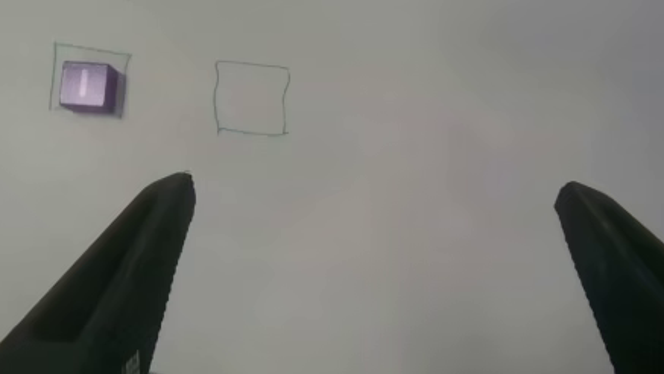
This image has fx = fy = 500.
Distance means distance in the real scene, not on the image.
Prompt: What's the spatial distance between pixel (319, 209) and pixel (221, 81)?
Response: 4 inches

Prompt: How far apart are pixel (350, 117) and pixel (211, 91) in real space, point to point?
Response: 4 inches

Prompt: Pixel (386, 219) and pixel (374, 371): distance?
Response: 4 inches

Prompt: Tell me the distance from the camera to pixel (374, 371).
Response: 13 inches

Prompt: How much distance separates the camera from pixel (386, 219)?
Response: 13 inches

